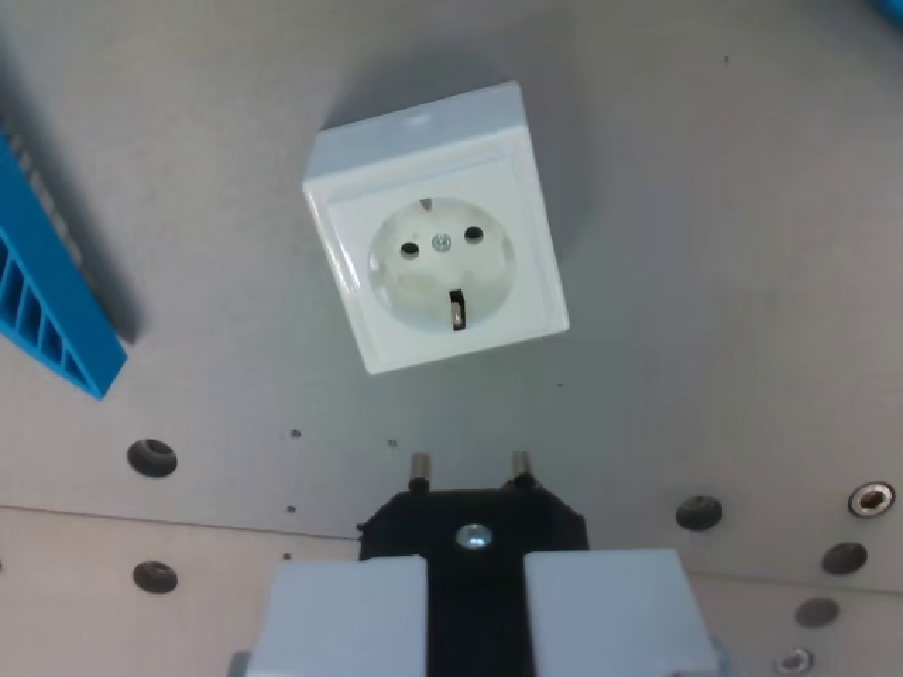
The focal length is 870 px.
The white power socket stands 5 centimeters high.
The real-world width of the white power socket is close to 6 centimeters.
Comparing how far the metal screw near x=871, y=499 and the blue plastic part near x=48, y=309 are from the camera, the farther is the metal screw.
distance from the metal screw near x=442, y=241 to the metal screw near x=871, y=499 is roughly 21 centimeters
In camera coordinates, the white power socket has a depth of 24 centimeters.
